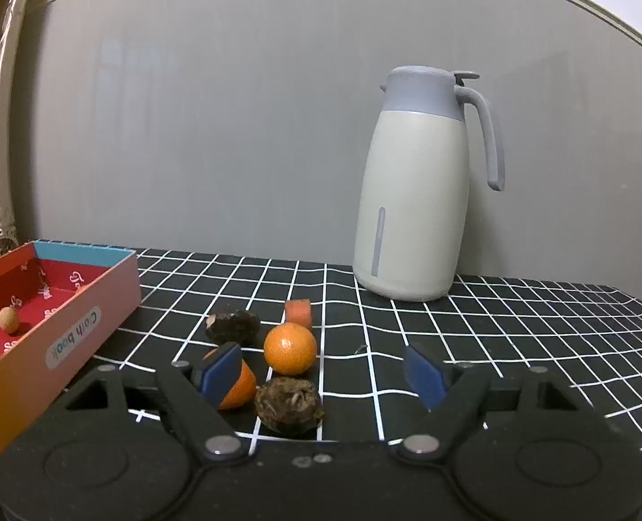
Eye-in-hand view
### Is it the case that the spot at pixel (283, 219) is closer to the camera than the orange chunk @ (299, 311)? If something is missing from the image, reply "unknown".
no

### Find the box and give the pixel. If something is missing from the image, reply "unknown".
(73, 318)

